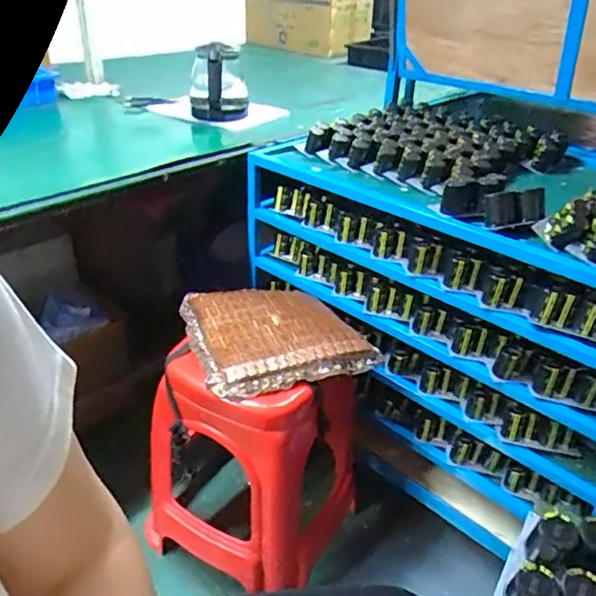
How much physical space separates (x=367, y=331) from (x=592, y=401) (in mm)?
422

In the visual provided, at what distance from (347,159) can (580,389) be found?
623 millimetres

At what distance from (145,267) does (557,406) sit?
6.425ft

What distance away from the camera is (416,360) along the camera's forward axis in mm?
1097

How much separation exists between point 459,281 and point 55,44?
5.551 feet

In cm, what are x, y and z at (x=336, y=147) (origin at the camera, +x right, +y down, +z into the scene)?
(8.3, -32.6, 119.8)

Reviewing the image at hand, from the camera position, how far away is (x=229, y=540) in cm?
101.9

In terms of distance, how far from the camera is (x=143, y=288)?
98.87 inches

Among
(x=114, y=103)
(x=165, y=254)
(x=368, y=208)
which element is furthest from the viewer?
(x=165, y=254)

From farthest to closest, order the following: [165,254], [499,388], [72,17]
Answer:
[165,254] → [72,17] → [499,388]

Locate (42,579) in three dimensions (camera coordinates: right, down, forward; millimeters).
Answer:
(-142, 157, 307)

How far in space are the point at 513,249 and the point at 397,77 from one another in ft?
2.81

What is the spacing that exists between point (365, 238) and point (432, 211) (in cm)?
19.4

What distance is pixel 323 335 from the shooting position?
101.2 centimetres

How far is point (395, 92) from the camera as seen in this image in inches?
60.98

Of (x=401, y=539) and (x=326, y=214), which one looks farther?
(x=401, y=539)

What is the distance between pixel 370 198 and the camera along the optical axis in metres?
0.99

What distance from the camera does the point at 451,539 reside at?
130.7 centimetres

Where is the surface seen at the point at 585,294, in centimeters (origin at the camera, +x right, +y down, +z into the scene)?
(45.4, -0.6, 87.2)

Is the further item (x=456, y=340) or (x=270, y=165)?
(x=270, y=165)

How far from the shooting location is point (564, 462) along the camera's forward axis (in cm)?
95.2

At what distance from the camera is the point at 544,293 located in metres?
0.84

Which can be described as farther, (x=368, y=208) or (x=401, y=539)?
(x=401, y=539)
